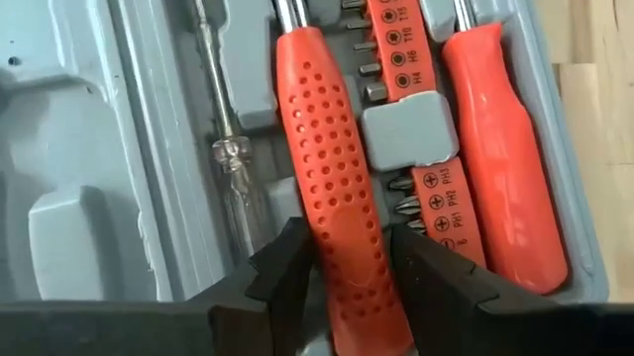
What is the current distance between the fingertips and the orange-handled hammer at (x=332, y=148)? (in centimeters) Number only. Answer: 3.3
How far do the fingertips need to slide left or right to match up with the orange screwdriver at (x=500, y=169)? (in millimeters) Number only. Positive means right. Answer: 44
